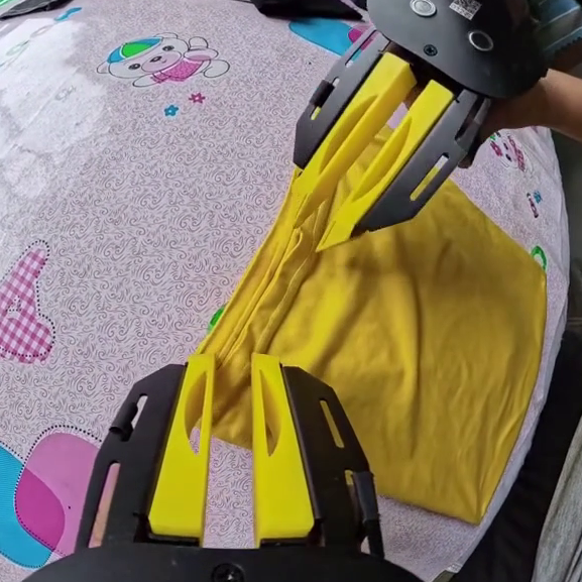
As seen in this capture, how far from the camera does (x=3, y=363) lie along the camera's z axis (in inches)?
5.27

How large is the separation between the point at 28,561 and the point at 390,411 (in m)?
0.354

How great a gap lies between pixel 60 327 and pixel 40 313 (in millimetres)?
21

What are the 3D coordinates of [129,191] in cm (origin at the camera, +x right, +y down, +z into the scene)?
(-11.6, -8.2, 19.0)

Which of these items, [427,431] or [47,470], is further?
[427,431]

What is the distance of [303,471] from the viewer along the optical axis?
6.9 cm

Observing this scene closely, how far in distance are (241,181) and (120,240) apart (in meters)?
0.101

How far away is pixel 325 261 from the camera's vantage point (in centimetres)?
21.3

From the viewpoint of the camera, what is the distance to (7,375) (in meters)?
0.133

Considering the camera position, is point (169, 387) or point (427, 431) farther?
point (427, 431)

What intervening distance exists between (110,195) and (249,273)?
124mm

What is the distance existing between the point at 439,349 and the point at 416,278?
0.196 feet

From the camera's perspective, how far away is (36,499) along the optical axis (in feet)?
0.383

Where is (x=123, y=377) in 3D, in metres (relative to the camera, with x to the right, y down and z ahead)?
(-0.112, 0.055, 0.162)

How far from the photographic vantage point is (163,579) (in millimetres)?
30

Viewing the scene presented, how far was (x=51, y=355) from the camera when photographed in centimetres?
14.9

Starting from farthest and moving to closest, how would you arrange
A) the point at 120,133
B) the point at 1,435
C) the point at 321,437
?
the point at 120,133 → the point at 1,435 → the point at 321,437

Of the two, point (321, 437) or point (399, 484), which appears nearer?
point (321, 437)

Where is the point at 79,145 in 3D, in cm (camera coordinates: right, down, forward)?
(-16.6, -13.7, 18.6)

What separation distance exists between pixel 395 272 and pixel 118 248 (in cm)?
20.9

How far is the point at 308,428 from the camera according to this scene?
84 millimetres

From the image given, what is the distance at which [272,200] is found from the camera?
0.719 ft

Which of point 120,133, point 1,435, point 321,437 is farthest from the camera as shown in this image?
point 120,133
